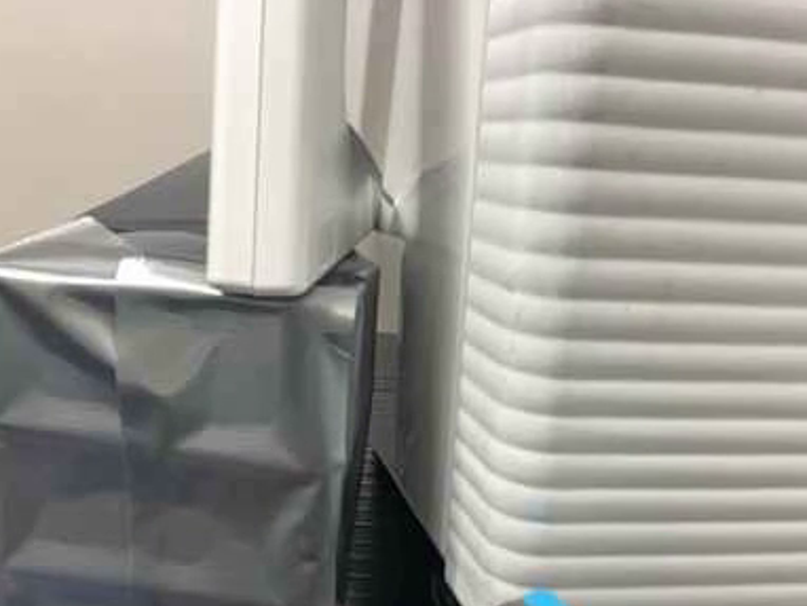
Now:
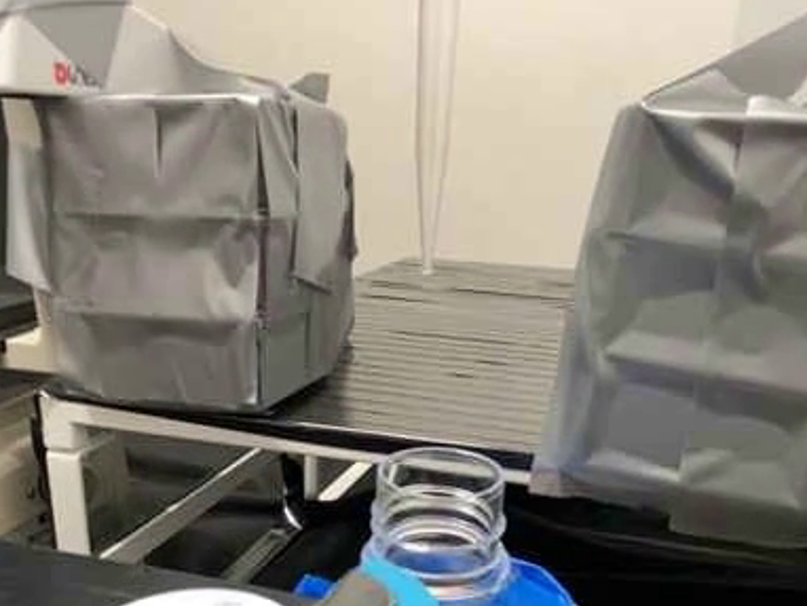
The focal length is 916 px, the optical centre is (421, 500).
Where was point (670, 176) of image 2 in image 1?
[38, 353]
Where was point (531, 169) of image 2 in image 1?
hidden
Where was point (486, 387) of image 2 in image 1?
out of view
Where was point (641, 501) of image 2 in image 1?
out of view
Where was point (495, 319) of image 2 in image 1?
hidden
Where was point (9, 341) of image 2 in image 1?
out of view
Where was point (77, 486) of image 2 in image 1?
out of view
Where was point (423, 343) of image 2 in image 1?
out of view
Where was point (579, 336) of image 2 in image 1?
out of view
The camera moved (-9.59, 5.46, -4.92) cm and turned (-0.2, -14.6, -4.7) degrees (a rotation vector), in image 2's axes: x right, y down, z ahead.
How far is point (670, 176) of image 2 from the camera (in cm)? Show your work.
Match in image 1: (38, 353)
Lens distortion: small
With the camera's turn undone = (38, 353) rotated by (0.2, 14.6, 4.7) degrees = (303, 340)
Disparity in x = 303 − 670 = -367 px
Pixels from centre = 303 − 421 = -118 px
Depth = (focal length × move right − pixels from centre × move ahead) / disparity = (916 × (-9.59) − (-118) × (-4.92)) / (-367) = (-8784.44 − 580.56) / (-367) = -9365 / (-367) = 25.5 cm
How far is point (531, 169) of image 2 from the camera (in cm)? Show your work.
Match in image 1: hidden, so can't triangulate
Depth ≈ 89.0 cm
